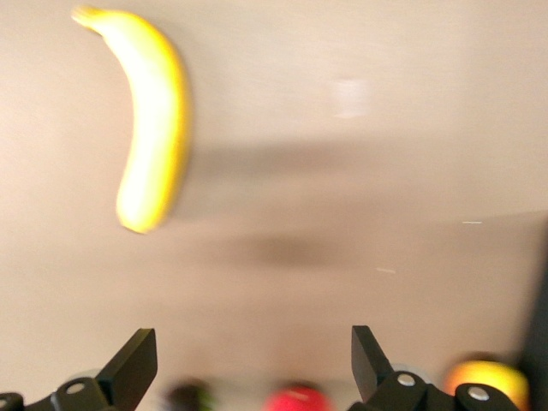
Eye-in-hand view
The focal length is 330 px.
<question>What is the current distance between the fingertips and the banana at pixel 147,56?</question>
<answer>Roughly 23.0 centimetres.</answer>
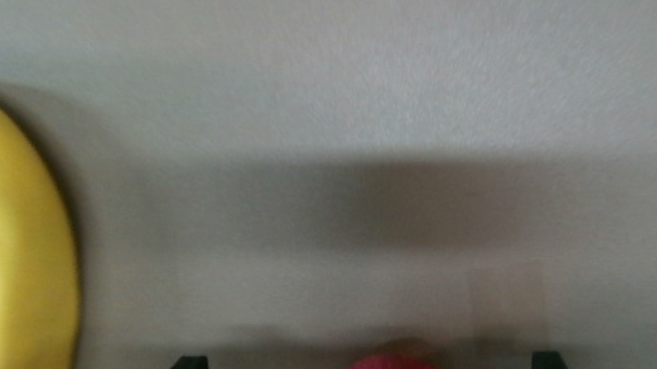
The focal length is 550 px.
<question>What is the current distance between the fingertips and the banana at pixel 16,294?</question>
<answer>Roughly 10.4 centimetres.</answer>
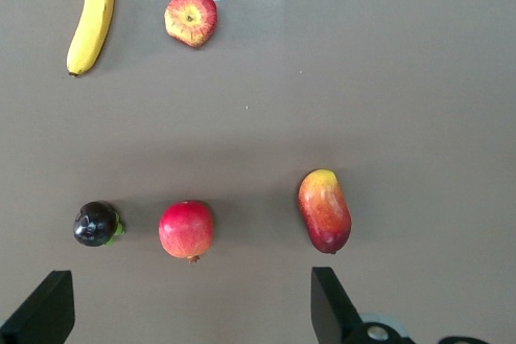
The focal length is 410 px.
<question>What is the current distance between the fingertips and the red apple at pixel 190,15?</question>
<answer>Roughly 40.6 centimetres.</answer>
